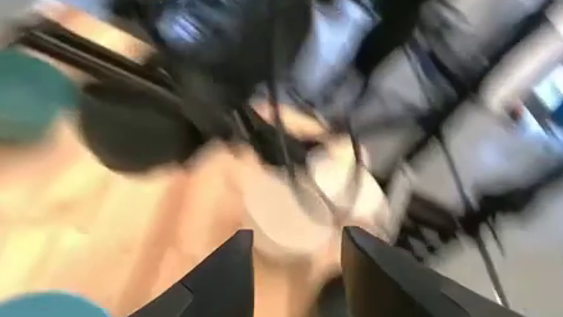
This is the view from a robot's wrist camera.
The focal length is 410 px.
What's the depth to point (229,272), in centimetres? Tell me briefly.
From where the picture was taken, point (229,272) is about 7.6 cm away.

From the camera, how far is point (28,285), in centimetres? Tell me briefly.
Relative to the camera, point (28,285) sits at a depth of 43.3 cm.

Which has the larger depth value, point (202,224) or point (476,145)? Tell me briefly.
Out of point (202,224) and point (476,145), the one further from the camera is point (476,145).

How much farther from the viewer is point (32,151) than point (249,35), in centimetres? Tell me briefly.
With point (249,35) set to zero depth, point (32,151) sits at 25.8 cm.

